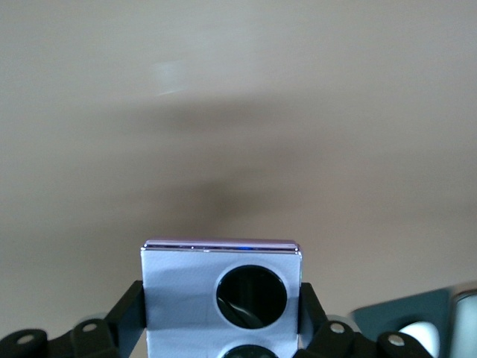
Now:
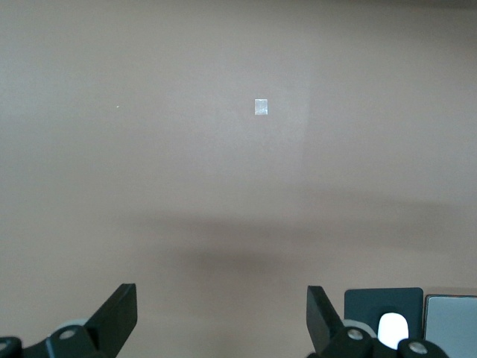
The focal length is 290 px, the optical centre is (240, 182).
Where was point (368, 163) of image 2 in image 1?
[365, 145]
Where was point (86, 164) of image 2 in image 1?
out of view
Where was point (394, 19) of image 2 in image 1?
out of view
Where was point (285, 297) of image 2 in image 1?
hidden
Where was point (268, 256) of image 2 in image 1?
hidden
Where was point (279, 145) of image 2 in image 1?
[211, 146]
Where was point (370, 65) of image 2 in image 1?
out of view
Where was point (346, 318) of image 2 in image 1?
hidden
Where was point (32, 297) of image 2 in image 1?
out of view
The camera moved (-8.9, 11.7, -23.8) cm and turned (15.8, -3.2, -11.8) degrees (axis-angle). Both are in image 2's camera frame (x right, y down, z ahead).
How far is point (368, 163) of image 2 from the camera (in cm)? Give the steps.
Same point in image 1: (365, 145)
Lens distortion: small
With the camera's turn undone = (365, 145) rotated by (-15.8, 3.2, 11.8) degrees = (384, 254)
Parallax in y = 254 − 163 = 91 px
Pixels from centre = 254 − 182 = 72 px
Depth = (focal length × move down − pixels from centre × move ahead) / parallax = (290 × 11.7 − 72 × (-23.8)) / 91 = (3393 − (-1713.6)) / 91 = 5106.6 / 91 = 56.1 cm
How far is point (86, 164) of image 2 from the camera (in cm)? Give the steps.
Same point in image 1: out of view, so can't triangulate
Estimated depth ≈ 56.8 cm
